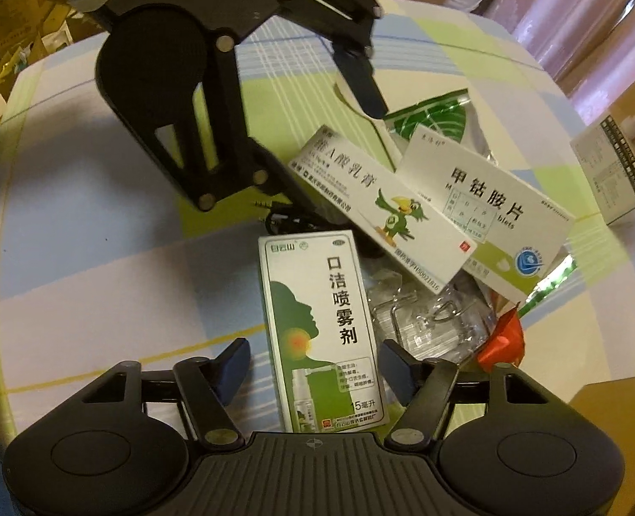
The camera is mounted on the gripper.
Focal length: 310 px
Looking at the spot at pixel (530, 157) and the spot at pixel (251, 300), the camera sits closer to the spot at pixel (251, 300).
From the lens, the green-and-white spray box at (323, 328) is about 0.150 metres away.
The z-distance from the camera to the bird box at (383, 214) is 0.170 metres.
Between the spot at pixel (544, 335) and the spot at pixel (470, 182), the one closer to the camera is the spot at pixel (470, 182).
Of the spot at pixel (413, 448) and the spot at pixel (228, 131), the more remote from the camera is the spot at pixel (228, 131).
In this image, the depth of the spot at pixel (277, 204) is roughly 0.198 metres.
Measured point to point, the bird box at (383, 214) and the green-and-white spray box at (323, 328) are 0.069 metres apart.
